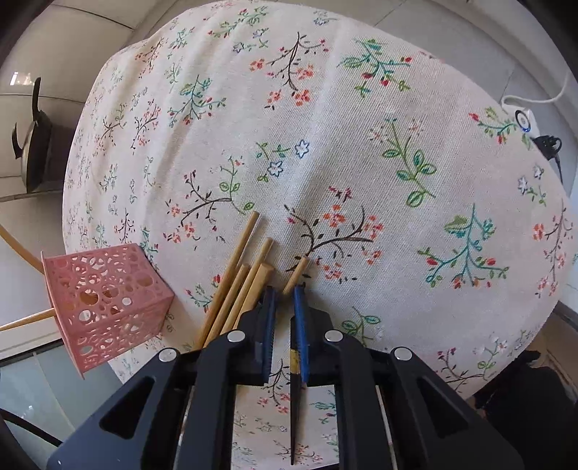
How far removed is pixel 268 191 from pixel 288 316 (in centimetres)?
7.3

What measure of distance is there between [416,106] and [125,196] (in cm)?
25.3

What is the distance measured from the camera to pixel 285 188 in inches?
4.68

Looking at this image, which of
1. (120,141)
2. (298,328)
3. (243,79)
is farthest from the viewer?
(120,141)

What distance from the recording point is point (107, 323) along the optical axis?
10.5 centimetres

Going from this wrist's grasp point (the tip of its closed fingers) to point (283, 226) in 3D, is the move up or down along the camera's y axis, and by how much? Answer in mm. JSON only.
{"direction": "up", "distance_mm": 43}

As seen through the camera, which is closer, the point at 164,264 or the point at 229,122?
the point at 229,122

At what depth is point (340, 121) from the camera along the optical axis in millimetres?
102

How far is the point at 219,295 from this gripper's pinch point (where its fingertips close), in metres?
0.045

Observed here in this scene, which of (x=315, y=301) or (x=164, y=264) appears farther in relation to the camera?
(x=164, y=264)

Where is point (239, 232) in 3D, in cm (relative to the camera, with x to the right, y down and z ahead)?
(-2.8, -0.4, 13.3)

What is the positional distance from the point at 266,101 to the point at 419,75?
0.093 metres

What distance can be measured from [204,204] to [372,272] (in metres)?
0.112

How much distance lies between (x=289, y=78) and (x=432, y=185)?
0.100m

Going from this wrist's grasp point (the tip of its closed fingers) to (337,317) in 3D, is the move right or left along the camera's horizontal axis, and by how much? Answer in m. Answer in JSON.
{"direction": "right", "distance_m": 0.028}

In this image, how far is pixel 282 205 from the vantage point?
12.1 centimetres

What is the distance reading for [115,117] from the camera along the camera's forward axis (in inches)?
7.11

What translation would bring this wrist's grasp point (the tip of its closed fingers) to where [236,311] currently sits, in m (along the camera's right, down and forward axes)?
(-0.032, 0.010, 0.005)

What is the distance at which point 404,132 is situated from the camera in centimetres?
9.1

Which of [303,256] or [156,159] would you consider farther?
[156,159]

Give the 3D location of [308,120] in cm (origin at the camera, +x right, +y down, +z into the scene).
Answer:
(1.3, -6.5, 10.8)

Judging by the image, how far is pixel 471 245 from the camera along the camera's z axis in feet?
0.275

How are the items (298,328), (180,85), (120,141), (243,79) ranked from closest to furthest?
(298,328) < (243,79) < (180,85) < (120,141)

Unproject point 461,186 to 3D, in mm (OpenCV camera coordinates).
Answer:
(88, -26, 83)

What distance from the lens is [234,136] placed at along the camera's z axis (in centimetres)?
12.7

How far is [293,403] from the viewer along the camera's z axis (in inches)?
5.19

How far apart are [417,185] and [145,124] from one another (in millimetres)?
225
